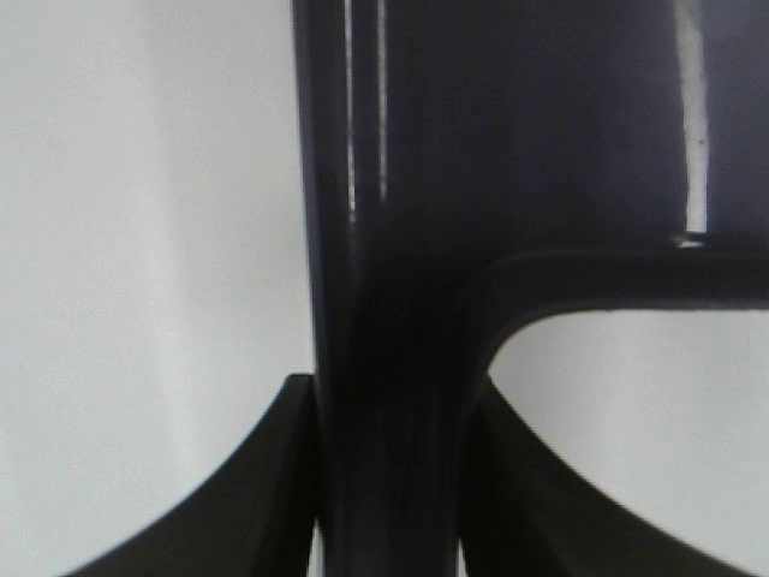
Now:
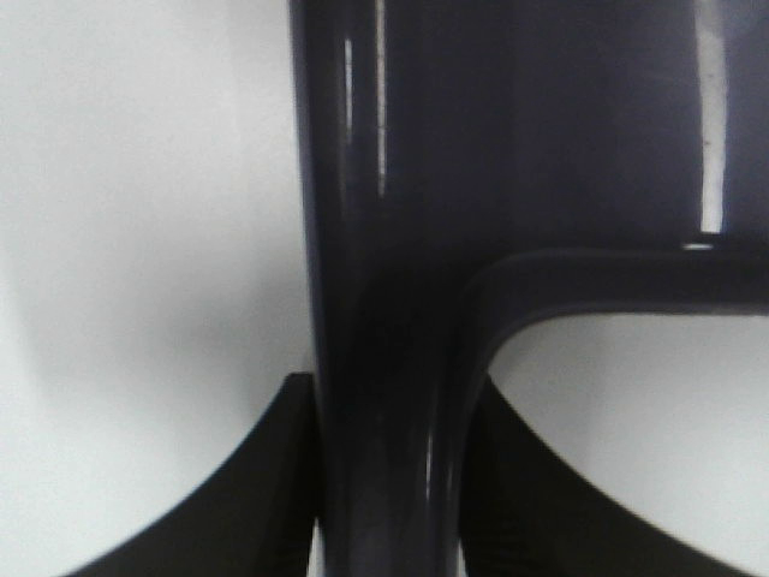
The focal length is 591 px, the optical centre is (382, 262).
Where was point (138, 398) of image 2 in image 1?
[235, 290]
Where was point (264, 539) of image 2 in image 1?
on the gripper
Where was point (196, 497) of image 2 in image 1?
on the gripper
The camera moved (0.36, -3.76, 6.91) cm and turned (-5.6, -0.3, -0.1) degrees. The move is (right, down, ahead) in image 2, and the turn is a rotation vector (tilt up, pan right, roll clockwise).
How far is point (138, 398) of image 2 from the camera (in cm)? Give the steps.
Match in image 1: (235, 290)
Lens distortion: small
Without the rotation = (235, 290) rotated by (5.6, 0.3, 0.1) degrees = (238, 232)
Shift in y = 232 - 398 = -166 px
Pixels from centre = 232 - 262 = -30 px
Depth = (focal length * move down - pixels from centre * move ahead) / shift = (591 * (-3.76) - (-30) * 6.91) / (-166) = (-2222.16 - (-207.3)) / (-166) = -2014.86 / (-166) = 12.1 cm
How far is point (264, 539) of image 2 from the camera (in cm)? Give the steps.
Match in image 1: it moves with the camera, so can't triangulate
Depth: about 6.7 cm
